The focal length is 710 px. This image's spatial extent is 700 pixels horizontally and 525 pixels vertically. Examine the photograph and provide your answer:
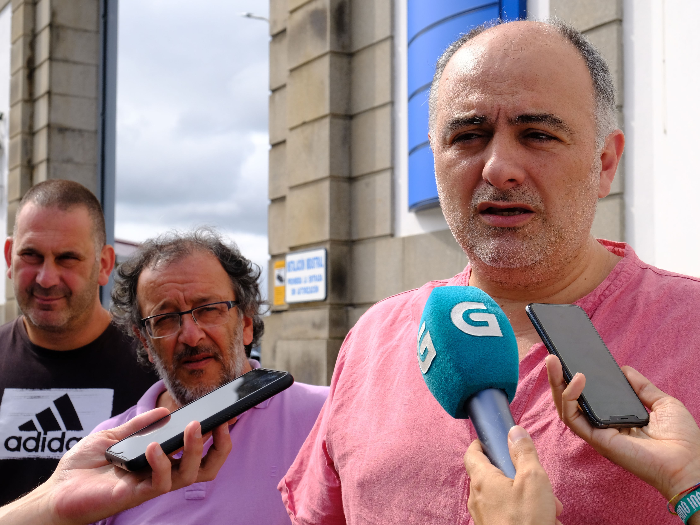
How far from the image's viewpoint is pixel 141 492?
1644 millimetres

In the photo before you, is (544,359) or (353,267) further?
(353,267)

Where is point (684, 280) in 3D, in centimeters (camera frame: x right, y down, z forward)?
(69, 4, 147)

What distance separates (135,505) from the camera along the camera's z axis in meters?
1.67

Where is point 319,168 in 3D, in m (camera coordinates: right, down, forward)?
(-0.27, -0.83, 6.29)

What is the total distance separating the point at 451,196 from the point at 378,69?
4542 mm

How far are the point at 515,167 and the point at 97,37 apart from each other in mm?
9945

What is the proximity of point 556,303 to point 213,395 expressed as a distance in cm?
85

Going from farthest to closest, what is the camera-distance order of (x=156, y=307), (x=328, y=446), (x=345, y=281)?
(x=345, y=281) > (x=156, y=307) > (x=328, y=446)

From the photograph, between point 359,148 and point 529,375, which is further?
point 359,148

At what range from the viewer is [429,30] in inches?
203

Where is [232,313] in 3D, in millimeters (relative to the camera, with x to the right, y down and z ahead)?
(-449, 196, 2727)

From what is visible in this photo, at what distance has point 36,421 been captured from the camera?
2.95m

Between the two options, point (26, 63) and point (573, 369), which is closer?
point (573, 369)

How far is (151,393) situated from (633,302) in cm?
183

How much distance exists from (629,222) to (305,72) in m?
3.58

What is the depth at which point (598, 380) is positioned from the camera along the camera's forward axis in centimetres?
119

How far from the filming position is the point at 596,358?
4.09 ft

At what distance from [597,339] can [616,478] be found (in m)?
0.24

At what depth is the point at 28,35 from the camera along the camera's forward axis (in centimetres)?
1033

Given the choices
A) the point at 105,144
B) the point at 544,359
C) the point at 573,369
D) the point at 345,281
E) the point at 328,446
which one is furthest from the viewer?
the point at 105,144

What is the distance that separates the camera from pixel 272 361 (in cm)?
679

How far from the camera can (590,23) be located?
4.09 metres
